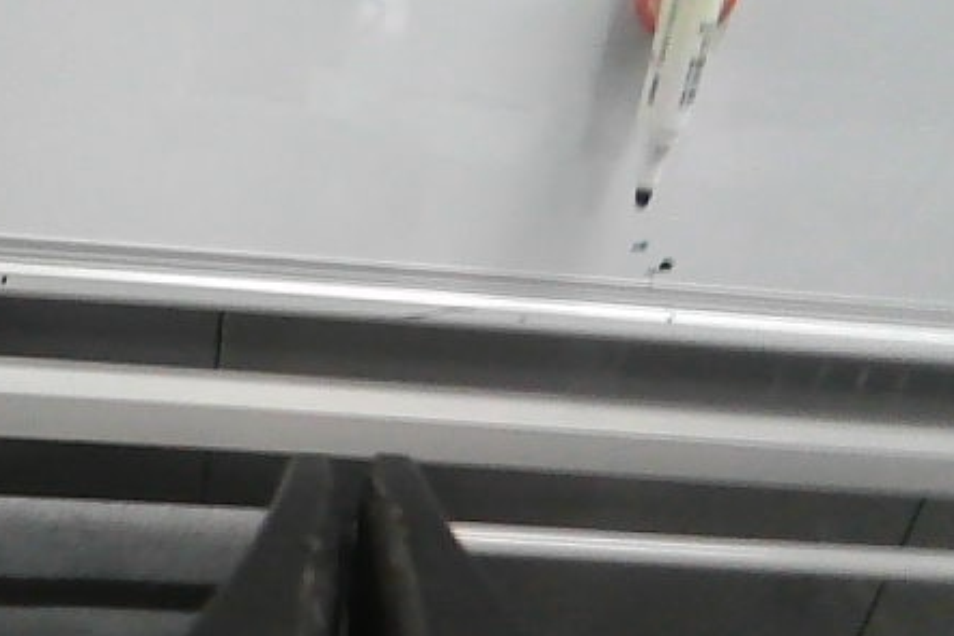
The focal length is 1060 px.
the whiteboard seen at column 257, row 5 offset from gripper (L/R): 23 mm left.
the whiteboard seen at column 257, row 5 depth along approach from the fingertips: 206 mm.
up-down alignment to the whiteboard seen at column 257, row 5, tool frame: 26 mm up.
